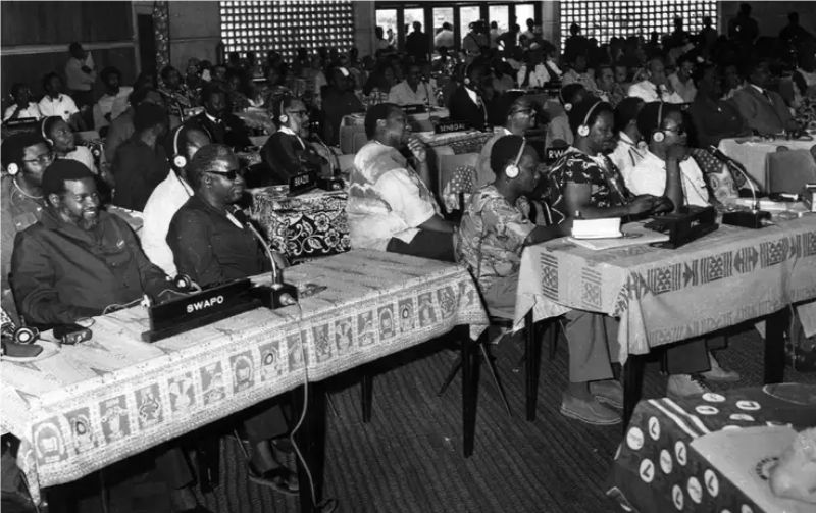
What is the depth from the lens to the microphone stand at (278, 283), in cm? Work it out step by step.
Edges: (242, 216), (288, 306)
Actual size parallel to the image plane ~ 29.9 cm
Size in the image = sqrt((288 - 242)**2 + (306 - 216)**2) = 101 px
Focal length ~ 980 px
Distance from the camera = focal length * actual size / size in the image = 980 * 29.9 / 101 = 290.1 cm
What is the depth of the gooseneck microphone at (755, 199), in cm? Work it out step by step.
Edges: (718, 148), (731, 225)
Actual size parallel to the image plane ~ 30.5 cm
Size in the image = sqrt((731 - 718)**2 + (225 - 148)**2) = 78 px
Distance from the camera = focal length * actual size / size in the image = 980 * 30.5 / 78 = 383.2 cm
